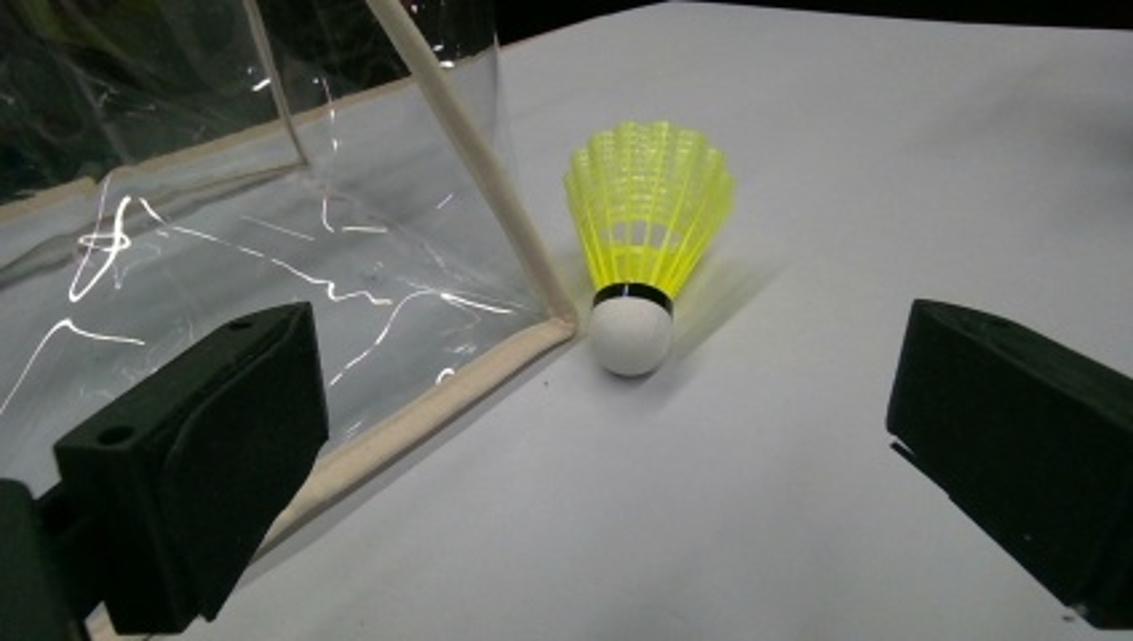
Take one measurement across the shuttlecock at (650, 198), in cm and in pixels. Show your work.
Physical span ~ 7.3 cm
Opposite edges: (637, 124), (673, 329)
Span in the image = sqrt((673 - 637)**2 + (329 - 124)**2) = 208 px
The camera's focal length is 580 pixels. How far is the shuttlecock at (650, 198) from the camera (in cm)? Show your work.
Distance = focal length * physical span / span in the image = 580 * 7.3 / 208 = 20.4 cm
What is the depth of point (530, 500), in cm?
15.5
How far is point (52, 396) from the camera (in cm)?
20.1
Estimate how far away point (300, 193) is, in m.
0.32
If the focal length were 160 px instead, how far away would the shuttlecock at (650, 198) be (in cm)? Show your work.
Distance = focal length * physical span / span in the image = 160 * 7.3 / 208 = 5.6 cm
